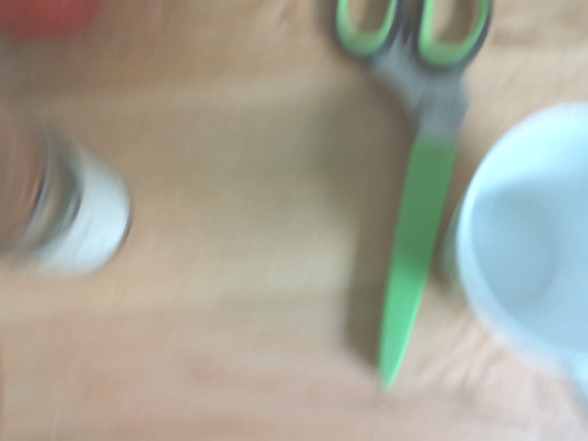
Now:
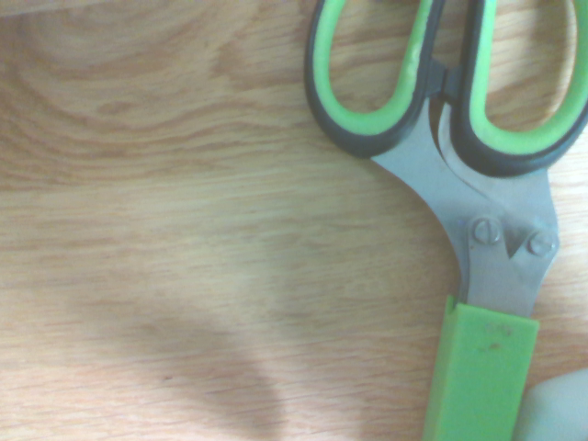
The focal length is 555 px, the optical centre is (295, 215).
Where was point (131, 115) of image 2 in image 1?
[222, 74]
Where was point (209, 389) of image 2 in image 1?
[263, 231]
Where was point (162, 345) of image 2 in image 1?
[236, 205]
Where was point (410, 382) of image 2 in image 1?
[380, 227]
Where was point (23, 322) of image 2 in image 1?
[154, 191]
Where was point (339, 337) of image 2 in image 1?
[339, 201]
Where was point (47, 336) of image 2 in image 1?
[168, 199]
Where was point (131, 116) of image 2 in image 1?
[222, 75]
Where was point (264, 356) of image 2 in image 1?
[295, 212]
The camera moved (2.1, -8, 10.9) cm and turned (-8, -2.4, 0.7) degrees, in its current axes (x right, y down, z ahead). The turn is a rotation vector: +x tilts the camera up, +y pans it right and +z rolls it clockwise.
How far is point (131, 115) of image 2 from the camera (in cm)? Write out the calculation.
In image 1: (222, 74)
Lens distortion: small
Corrected for the turn = (222, 74) rotated by (8, 2.4, -0.7) degrees = (240, -10)
Shift in y = -10 - 115 = -125 px
Pixels from centre = -10 - 215 = -225 px
Depth = (focal length * move down - pixels from centre * move ahead) / shift = (555 * (-8) - (-225) * 10.9) / (-125) = (-4440 - (-2452.5)) / (-125) = -1987.5 / (-125) = 15.9 cm
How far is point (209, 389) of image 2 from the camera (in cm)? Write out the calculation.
In image 1: (263, 231)
Lens distortion: small
Corrected for the turn = (263, 231) rotated by (8, 2.4, -0.7) degrees = (286, 154)
Shift in y = 154 - 389 = -235 px
Pixels from centre = 154 - 215 = -61 px
Depth = (focal length * move down - pixels from centre * move ahead) / shift = (555 * (-8) - (-61) * 10.9) / (-235) = (-4440 - (-664.9)) / (-235) = -3775.1 / (-235) = 16.1 cm
